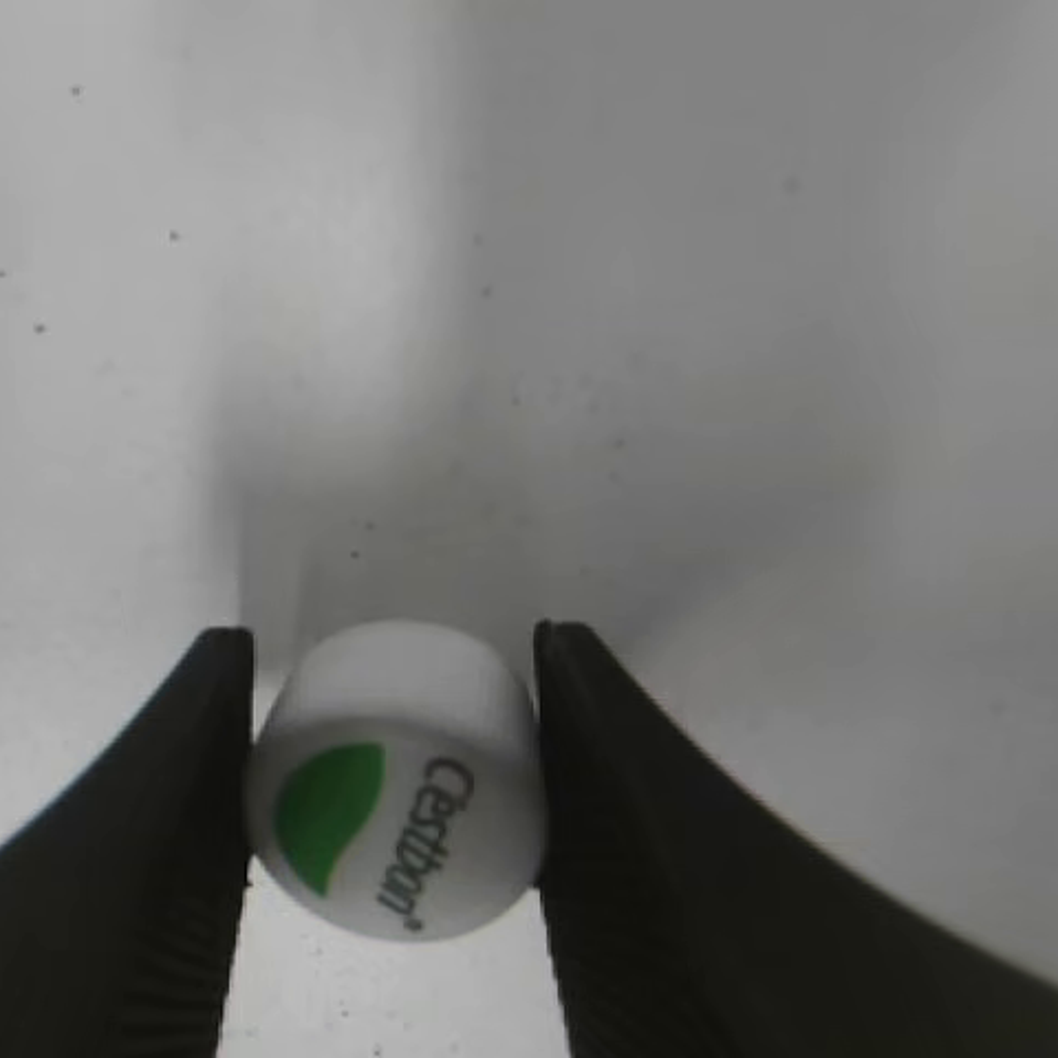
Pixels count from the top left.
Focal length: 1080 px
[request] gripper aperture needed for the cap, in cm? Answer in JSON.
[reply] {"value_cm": 2.8}
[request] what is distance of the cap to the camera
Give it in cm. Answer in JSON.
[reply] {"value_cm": 10.3}
